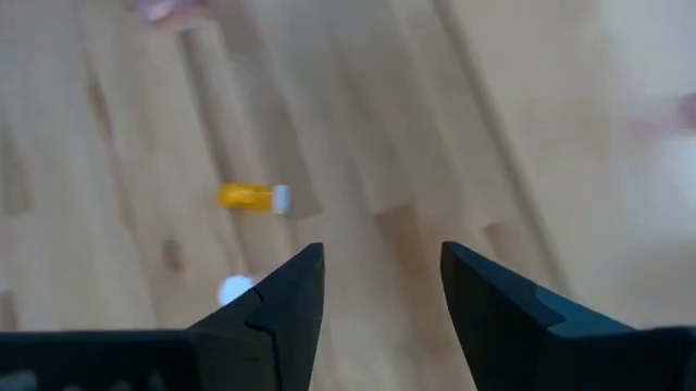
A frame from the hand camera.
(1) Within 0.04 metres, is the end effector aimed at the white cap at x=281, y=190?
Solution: nope
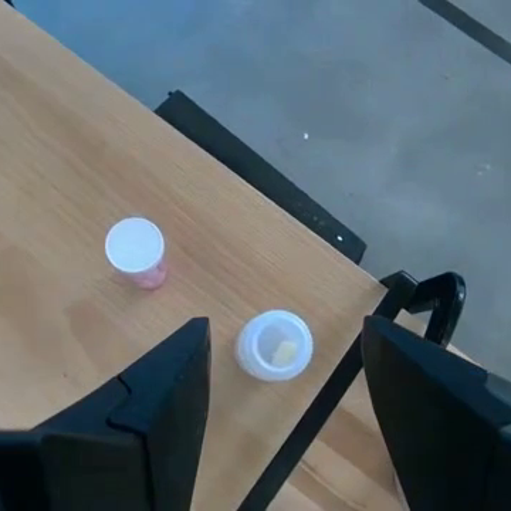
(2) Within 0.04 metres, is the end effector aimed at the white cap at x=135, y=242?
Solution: nope
